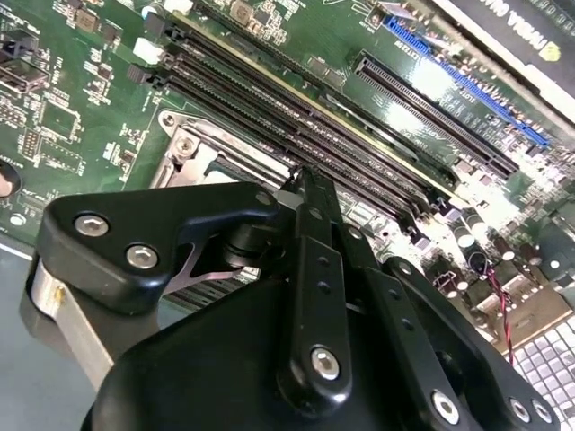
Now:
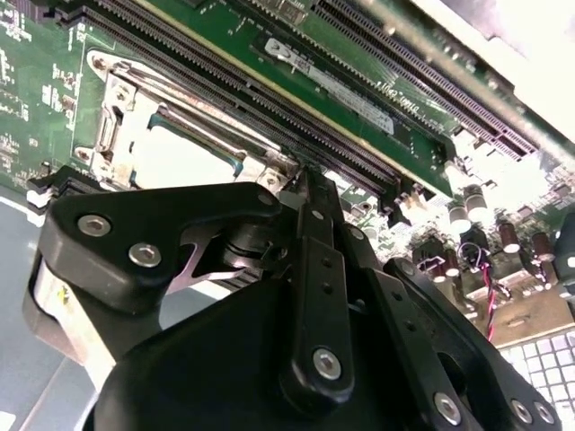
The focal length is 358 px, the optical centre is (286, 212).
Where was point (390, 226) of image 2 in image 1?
[414, 243]
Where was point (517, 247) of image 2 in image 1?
[512, 254]
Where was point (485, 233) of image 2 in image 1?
[483, 248]
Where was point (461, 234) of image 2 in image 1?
[466, 249]
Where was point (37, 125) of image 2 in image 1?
[90, 179]
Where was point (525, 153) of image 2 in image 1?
[509, 172]
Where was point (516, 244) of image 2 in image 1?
[511, 252]
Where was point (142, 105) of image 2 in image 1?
[203, 153]
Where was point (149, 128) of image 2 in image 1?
[205, 174]
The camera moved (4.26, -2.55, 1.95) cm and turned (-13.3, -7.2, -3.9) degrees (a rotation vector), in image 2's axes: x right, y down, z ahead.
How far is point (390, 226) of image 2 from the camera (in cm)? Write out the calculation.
Same point in image 1: (414, 243)
Lens distortion: small
With the camera's turn undone = (414, 243) rotated by (13.3, 7.2, 3.9) degrees = (469, 170)
Shift in x = 469 - 390 = 79 px
Pixels from centre = 469 - 286 = 183 px
Depth = (focal length * move right - pixels from centre * move ahead) / shift = (358 * 4.26 - 183 * 1.95) / 79 = (1525.08 - 356.85) / 79 = 1168.23 / 79 = 14.8 cm
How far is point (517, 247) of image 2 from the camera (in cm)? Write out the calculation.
Same point in image 1: (512, 254)
Lens distortion: small
With the camera's turn undone = (512, 254) rotated by (13.3, 7.2, 3.9) degrees = (578, 189)
Shift in x = 578 - 517 = 61 px
Pixels from centre = 578 - 286 = 292 px
Depth = (focal length * move right - pixels from centre * move ahead) / shift = (358 * 4.26 - 292 * 1.95) / 61 = (1525.08 - 569.4) / 61 = 955.68 / 61 = 15.7 cm
